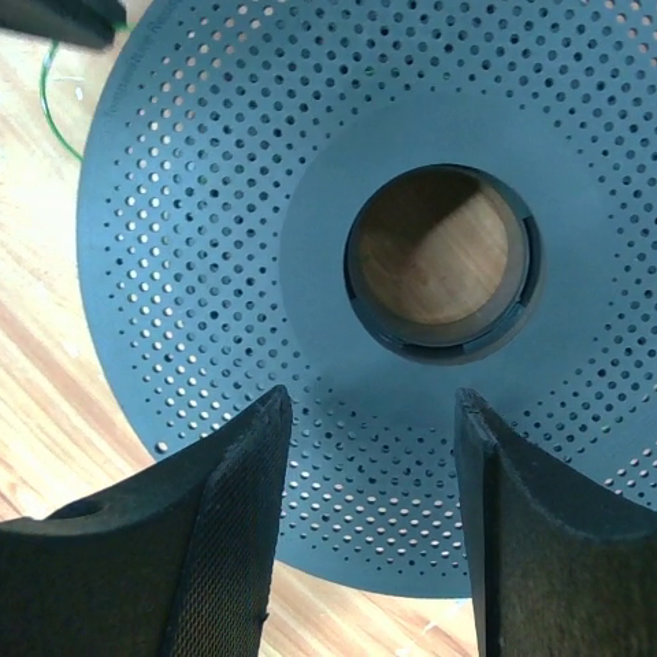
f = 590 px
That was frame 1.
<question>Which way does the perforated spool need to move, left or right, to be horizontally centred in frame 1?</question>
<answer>left</answer>
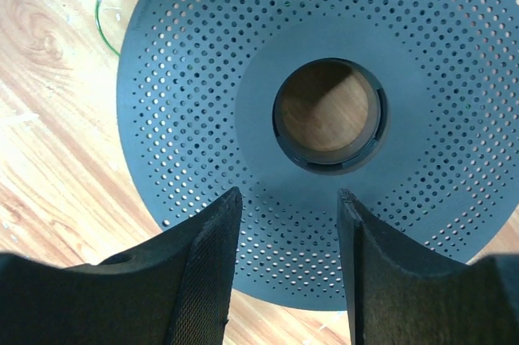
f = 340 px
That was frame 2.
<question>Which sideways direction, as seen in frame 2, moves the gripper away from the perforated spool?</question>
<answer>left</answer>
